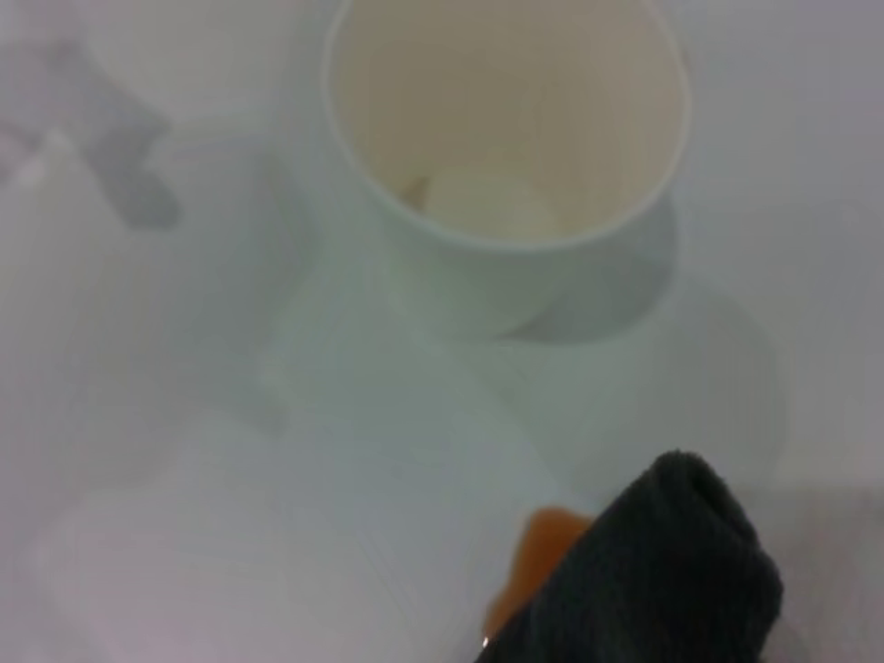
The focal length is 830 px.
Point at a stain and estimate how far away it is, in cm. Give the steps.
Position in the image: (536, 560)
Endpoints: (486, 613), (569, 509)
Size in pixels = sqrt((569 - 486)**2 + (613 - 509)**2) = 133 px
Physical size ~ 3.6 cm
Distance = focal length * physical size / size in pixels = 830 * 3.6 / 133 = 22.5 cm
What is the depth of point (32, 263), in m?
0.250
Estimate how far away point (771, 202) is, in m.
0.274
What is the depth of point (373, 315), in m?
0.251
